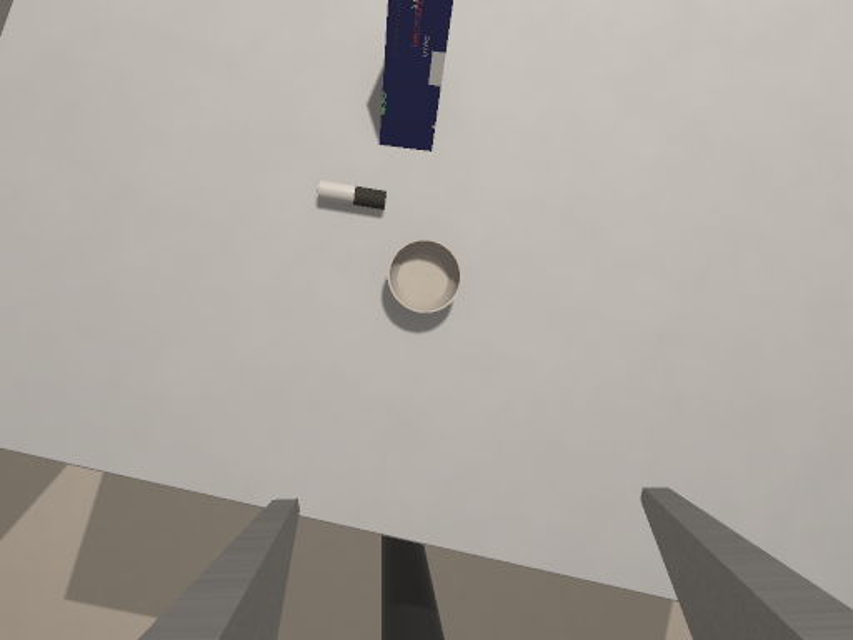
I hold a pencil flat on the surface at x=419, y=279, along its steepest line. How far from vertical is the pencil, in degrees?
90
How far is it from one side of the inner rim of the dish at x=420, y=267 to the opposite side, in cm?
7
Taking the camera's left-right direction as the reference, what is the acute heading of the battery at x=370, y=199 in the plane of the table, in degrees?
8
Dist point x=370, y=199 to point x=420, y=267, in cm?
8
